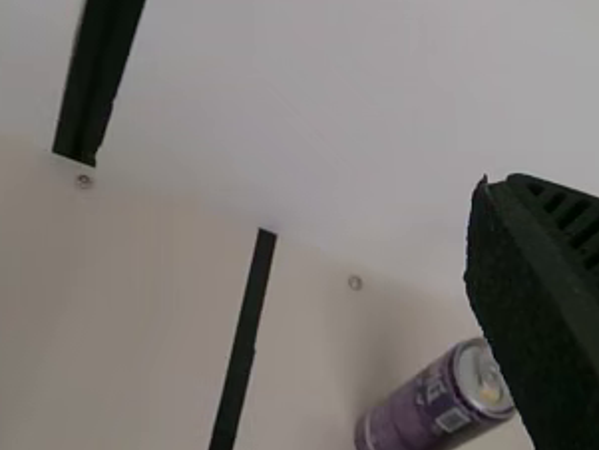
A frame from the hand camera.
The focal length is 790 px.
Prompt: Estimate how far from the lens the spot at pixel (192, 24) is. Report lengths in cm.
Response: About 53.1 centimeters.

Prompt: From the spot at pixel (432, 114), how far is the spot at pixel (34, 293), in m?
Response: About 0.330 meters.

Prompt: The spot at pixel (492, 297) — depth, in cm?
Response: About 11.0 centimeters.

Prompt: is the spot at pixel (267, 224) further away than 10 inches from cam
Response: Yes.

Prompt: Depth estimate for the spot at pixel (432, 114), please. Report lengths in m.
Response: About 0.570 meters.

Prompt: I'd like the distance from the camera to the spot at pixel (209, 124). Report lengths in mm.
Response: About 610 millimeters.

